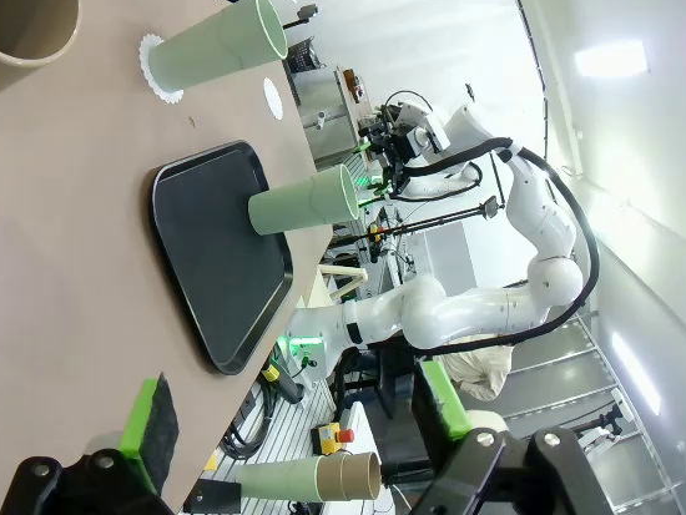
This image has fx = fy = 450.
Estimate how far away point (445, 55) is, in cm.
287.0
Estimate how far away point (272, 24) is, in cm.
53.3
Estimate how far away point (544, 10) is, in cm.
319.5
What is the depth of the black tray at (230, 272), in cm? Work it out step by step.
Real span ≈ 26.4 cm
Opposite edges: (194, 156), (255, 345)
Span in pixels = √((255 − 194)² + (345 − 156)²) = 199 px
Depth = focal length × real span ÷ span in pixels = 450 × 26.4 ÷ 199 = 59.7 cm
